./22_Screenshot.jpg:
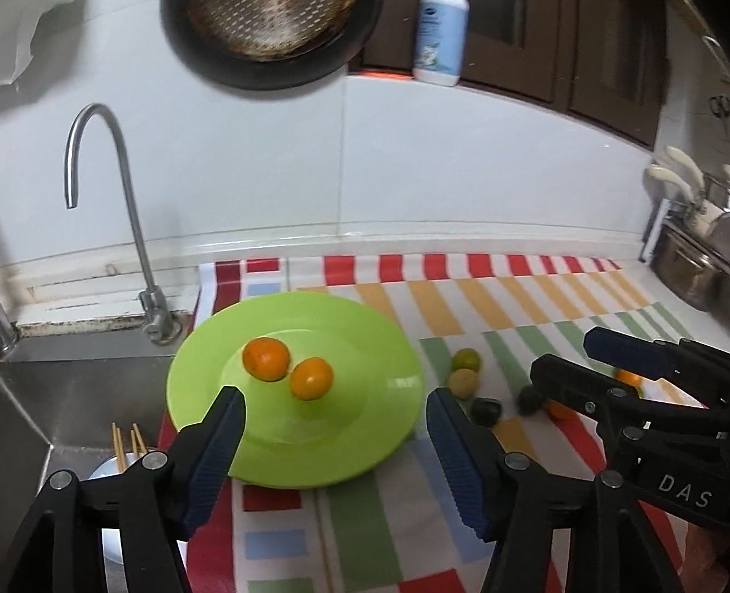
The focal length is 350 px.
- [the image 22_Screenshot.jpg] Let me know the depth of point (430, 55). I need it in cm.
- Close to 34.3 cm.
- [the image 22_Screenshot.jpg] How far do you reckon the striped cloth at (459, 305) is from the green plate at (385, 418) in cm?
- My estimate is 20.4 cm.
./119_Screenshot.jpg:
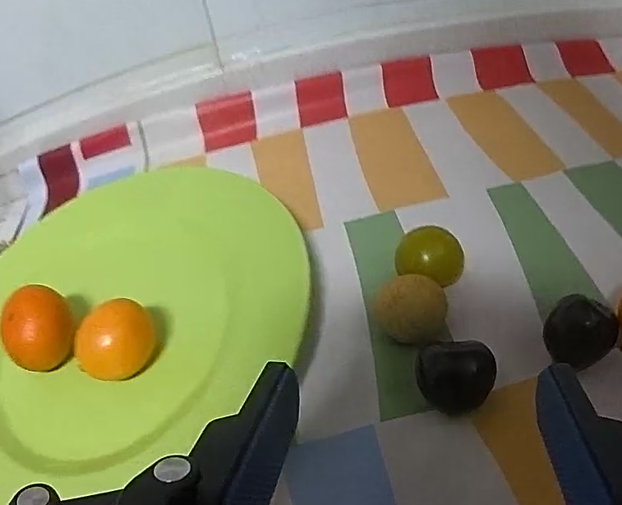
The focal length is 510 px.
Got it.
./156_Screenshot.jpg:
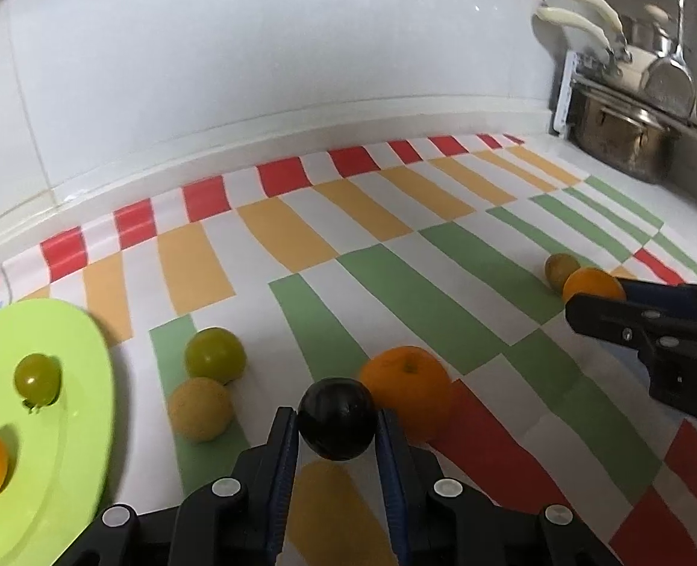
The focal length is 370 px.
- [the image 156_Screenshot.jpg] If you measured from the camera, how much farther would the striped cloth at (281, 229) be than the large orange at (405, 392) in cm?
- About 14.1 cm further away.
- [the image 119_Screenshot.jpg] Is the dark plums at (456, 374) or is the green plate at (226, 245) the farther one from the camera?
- The green plate.
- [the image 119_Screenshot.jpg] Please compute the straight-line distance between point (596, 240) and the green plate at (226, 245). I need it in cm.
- Straight line: 18.0 cm.
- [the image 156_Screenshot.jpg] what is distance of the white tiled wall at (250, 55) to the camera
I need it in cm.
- 27.5 cm or so.
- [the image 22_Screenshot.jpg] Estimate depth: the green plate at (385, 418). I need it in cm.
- Maybe 25.9 cm.
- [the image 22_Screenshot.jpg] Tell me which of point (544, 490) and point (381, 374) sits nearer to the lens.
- Point (544, 490), I think.
